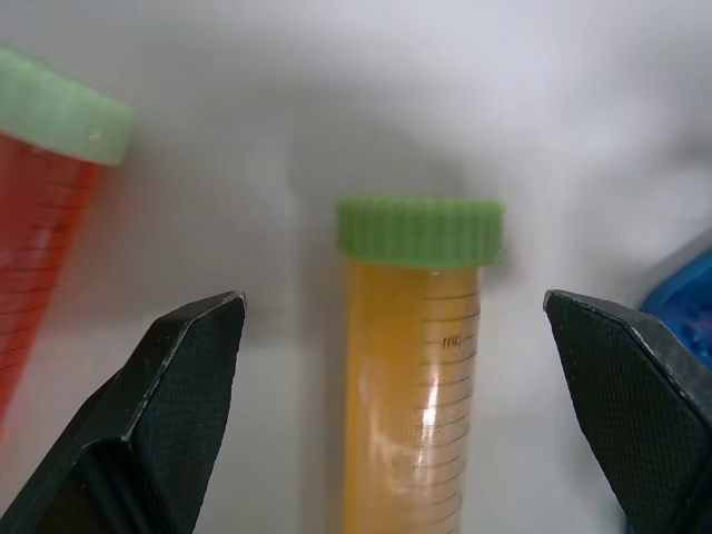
Prompt: Guess how far the loose red tube located at <38, 233> is from the lens. Answer in a sentence.
Response: It's 3.6 in away.

Prompt: How far is the spot at <176, 132> from the loose red tube located at <38, 233>? Tell me briefly.
Response: Estimated: 1.4 in.

Prompt: Checking: how far is the spot at <398, 421> from the spot at <310, 31>? Tell me briefly.
Response: approx 3.6 in

Prompt: Where along the depth axis is the spot at <601, 306>, counting from the camera? Tell me briefly.
Response: Approximately 3.3 in.

Prompt: What distance is the spot at <176, 132> from the camera at? Tell me briefly.
Response: Approximately 3.9 in.

Prompt: In this image, which is closer: the spot at <527, 186> or the spot at <85, 107>? Answer in a sentence.
Response: The spot at <85, 107> is nearer.

Prompt: How far away from the viewer does the spot at <398, 421> sit? Answer in a sentence.
Response: It's roughly 4.0 in from the lens.

